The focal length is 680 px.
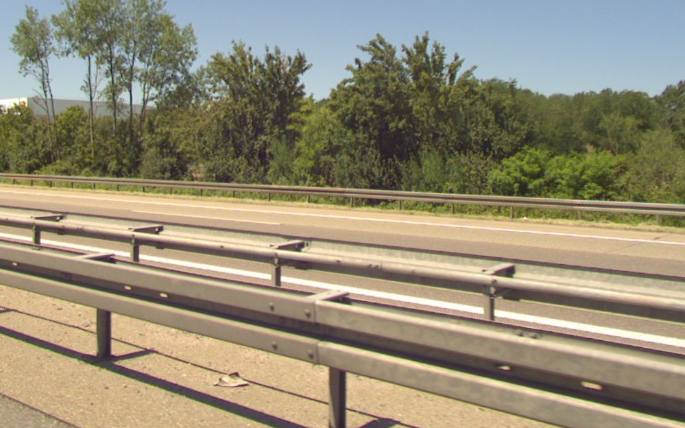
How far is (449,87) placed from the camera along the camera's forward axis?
26478 mm

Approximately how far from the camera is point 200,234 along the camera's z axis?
14163 millimetres

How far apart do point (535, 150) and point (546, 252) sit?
12.2 m

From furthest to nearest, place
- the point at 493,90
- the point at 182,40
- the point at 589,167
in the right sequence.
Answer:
the point at 182,40
the point at 493,90
the point at 589,167

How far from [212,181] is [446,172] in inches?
475

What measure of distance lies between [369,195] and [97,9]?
2137cm

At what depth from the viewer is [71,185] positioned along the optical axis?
35834 millimetres

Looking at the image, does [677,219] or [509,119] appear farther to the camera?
[509,119]

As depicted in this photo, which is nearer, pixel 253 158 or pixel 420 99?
pixel 420 99

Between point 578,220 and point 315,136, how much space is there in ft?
41.2

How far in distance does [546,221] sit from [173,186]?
16.6m

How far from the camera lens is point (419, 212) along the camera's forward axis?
23766 mm

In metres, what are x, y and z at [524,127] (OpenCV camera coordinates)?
(6.53, -3.08, 26.04)

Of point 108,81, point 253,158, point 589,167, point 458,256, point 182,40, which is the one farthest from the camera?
point 108,81

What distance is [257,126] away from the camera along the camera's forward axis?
1262 inches

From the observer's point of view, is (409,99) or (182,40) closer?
(409,99)

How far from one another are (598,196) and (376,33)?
437 inches

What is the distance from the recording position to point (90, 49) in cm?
3684

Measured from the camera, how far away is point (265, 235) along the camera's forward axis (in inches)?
577

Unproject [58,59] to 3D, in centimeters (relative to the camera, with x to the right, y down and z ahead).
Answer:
(-1690, -887, 3836)

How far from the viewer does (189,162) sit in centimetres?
3698

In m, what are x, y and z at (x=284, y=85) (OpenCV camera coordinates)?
(-2.66, -5.80, 31.59)

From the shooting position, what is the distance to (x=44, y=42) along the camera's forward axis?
41860 millimetres
